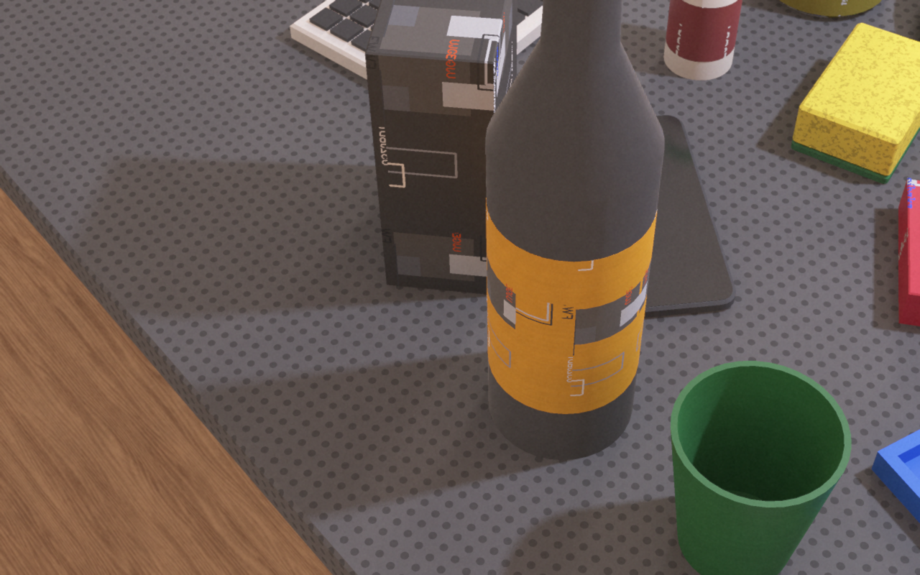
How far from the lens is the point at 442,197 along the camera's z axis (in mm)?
717

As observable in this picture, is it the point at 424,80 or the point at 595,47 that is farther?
the point at 424,80

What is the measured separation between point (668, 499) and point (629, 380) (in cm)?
6.3

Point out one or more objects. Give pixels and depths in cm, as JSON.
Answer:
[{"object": "box", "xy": [437, 133], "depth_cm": 68.4}, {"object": "cup", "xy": [752, 457], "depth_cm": 66.0}]

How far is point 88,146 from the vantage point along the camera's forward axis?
2.823 feet

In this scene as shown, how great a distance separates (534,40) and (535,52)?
1.235ft

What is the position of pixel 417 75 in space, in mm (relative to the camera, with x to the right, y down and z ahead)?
(-20, -102, 657)

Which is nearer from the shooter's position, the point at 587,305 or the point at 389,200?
the point at 587,305

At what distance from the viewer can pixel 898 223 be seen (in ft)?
2.620

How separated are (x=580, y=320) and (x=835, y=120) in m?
0.282

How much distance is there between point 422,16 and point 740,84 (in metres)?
0.295

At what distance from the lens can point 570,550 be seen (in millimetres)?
663

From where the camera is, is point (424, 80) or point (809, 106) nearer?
point (424, 80)

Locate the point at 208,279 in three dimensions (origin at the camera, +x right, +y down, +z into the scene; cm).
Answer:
(-14.4, -0.5, 78.4)

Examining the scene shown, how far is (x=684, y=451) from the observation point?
63.4 centimetres

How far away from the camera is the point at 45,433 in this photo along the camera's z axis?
1.875m

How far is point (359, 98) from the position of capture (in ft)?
2.904

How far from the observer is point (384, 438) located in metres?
0.708
